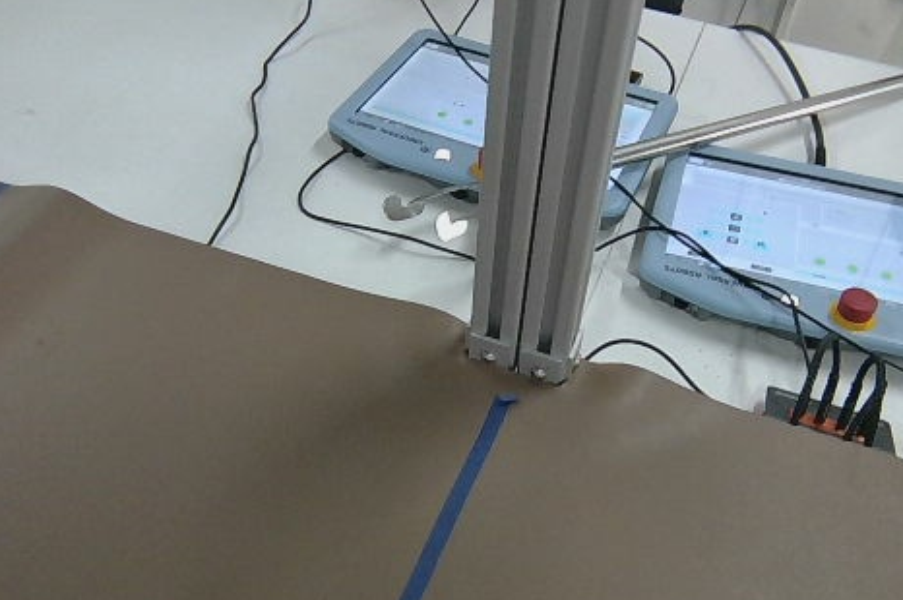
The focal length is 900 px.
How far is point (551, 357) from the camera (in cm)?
53.4
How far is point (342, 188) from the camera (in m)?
0.831
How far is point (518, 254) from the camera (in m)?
0.483
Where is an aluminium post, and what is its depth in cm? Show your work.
Position in the image: (547, 132)
Edges: (485, 109), (615, 133)
Size in the image = √((615 - 485)² + (133 - 109)²) = 132 px
Actual size ≈ 6.3 cm
Depth = focal length × actual size / size in the image = 900 × 6.3 / 132 = 43.0 cm
